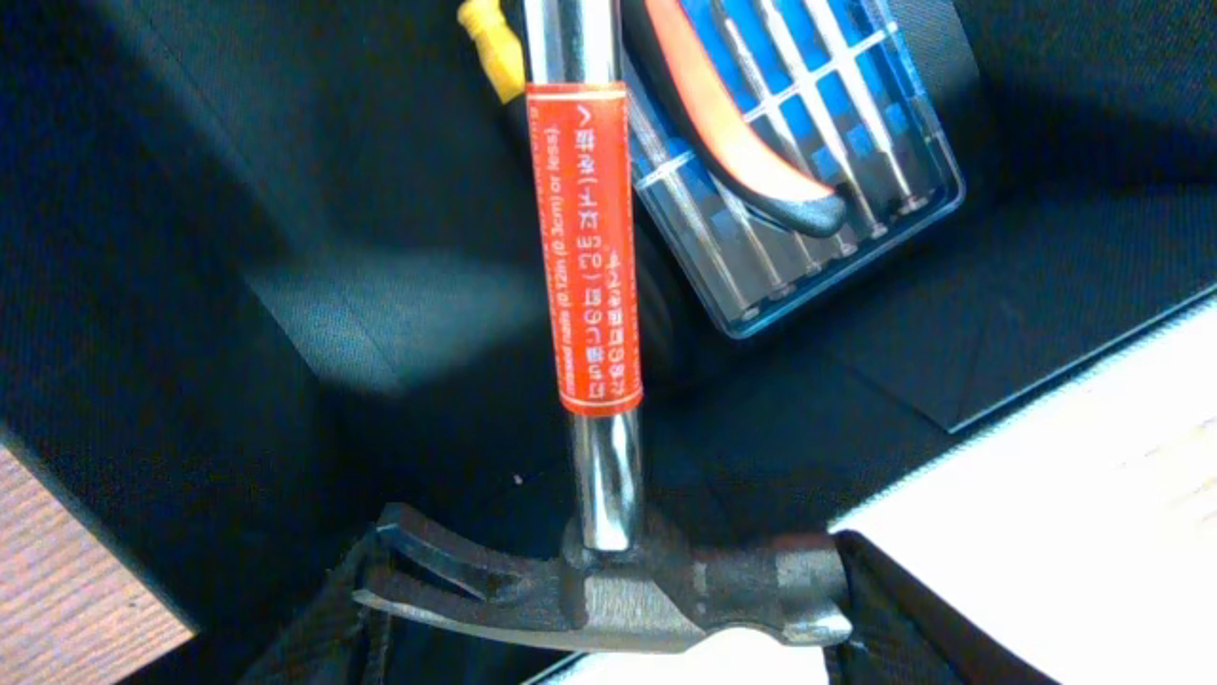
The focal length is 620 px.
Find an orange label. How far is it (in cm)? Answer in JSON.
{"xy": [577, 113], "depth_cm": 5.9}
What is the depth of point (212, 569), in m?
0.098
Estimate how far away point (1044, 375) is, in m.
0.107
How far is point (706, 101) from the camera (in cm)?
13.3
